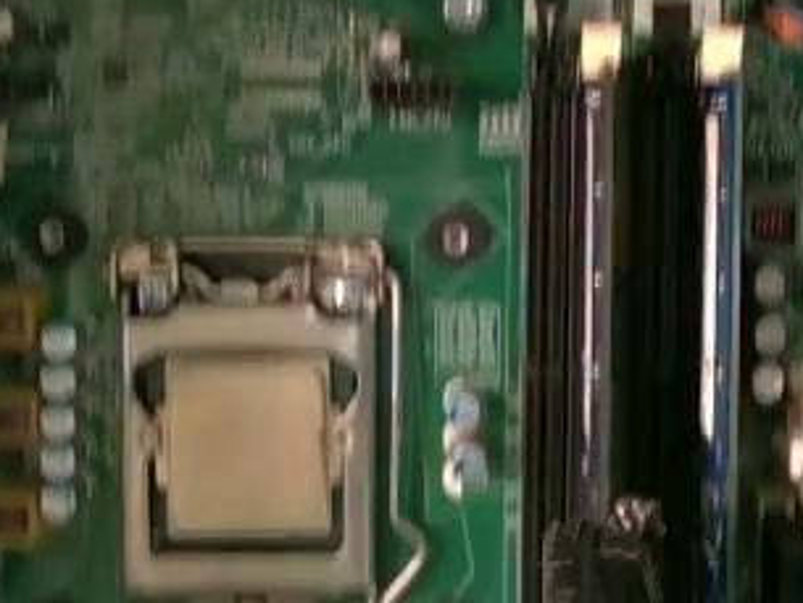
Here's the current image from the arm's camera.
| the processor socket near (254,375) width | 5 centimetres |
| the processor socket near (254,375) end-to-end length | 7 centimetres |
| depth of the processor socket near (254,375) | 19 centimetres |
